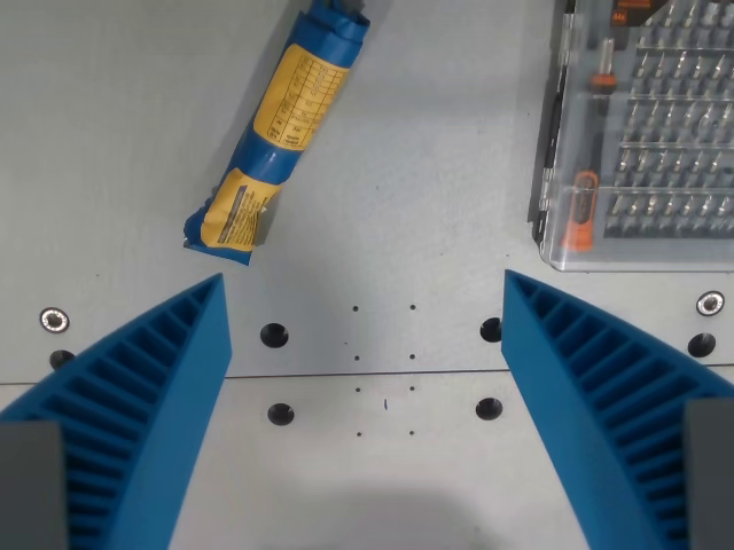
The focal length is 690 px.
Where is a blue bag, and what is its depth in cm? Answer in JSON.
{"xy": [281, 126], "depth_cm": 35.2}
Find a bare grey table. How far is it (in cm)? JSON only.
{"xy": [436, 217], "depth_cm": 41.5}
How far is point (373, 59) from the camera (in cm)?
37.3
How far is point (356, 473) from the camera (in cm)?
49.8
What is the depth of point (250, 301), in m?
0.437
